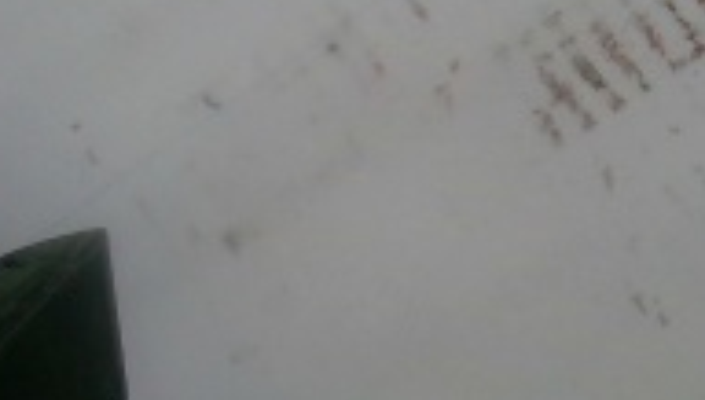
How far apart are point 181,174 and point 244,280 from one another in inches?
1.72

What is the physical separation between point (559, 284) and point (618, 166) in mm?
45

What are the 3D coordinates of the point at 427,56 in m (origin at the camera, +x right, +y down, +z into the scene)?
(0.026, -0.049, 0.272)

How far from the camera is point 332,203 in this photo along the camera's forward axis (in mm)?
280

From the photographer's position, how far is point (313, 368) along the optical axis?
286mm

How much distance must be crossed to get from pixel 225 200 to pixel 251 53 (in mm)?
52

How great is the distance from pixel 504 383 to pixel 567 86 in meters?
0.106

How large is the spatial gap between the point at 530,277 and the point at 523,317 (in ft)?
0.048

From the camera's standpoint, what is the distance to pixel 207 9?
279mm

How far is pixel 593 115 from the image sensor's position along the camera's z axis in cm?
26.8

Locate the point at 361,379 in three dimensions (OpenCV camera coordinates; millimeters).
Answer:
(4, 64, 285)

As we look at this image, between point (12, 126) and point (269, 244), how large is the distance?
4.00 inches

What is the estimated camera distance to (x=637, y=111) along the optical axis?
266mm

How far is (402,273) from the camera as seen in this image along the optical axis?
28.0 cm

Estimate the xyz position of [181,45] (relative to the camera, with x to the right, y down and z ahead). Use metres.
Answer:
(-0.059, -0.054, 0.281)

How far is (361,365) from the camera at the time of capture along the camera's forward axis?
0.933 feet

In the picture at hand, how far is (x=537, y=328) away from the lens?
276 millimetres

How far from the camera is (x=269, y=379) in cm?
28.8
